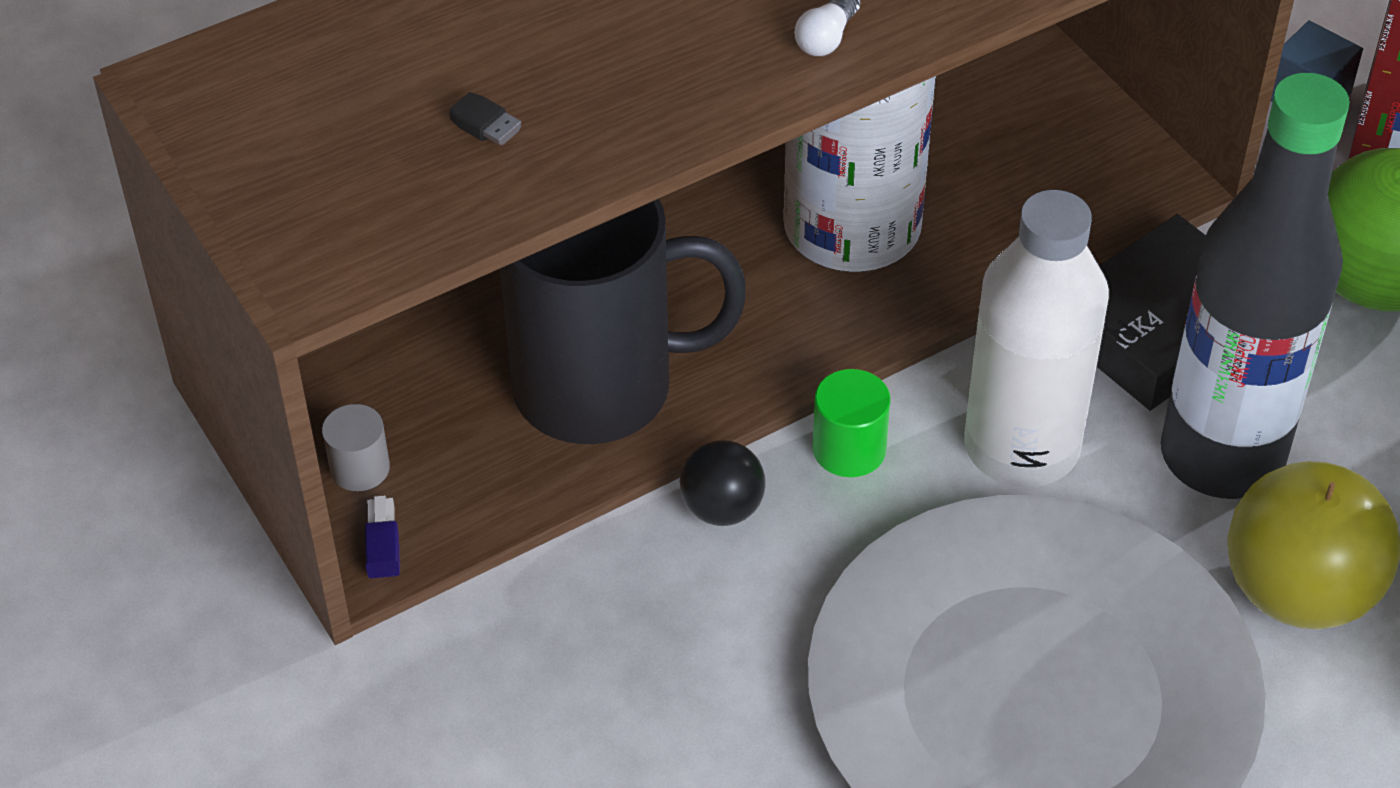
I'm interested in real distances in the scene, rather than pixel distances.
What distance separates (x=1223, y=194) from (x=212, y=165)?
0.536 meters

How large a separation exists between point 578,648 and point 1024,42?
45.0 cm

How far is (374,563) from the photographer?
3.736 ft

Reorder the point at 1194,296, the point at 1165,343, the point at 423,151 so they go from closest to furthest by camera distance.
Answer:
1. the point at 423,151
2. the point at 1194,296
3. the point at 1165,343

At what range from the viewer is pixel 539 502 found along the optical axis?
3.852 ft

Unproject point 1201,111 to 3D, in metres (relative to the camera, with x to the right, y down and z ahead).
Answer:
(0.256, -0.144, 1.289)

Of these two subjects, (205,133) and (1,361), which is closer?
(205,133)

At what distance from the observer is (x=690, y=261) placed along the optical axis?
127.0 cm

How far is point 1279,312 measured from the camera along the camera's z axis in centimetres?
108.1

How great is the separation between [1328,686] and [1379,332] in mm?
215

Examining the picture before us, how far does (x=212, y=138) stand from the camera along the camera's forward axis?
1052mm

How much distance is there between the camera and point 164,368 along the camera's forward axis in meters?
1.239

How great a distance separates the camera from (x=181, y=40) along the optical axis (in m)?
1.090

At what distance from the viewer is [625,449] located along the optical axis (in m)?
1.194

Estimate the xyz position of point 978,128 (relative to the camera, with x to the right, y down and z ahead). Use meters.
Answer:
(0.147, -0.140, 1.328)

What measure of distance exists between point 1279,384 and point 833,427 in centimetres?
20.2
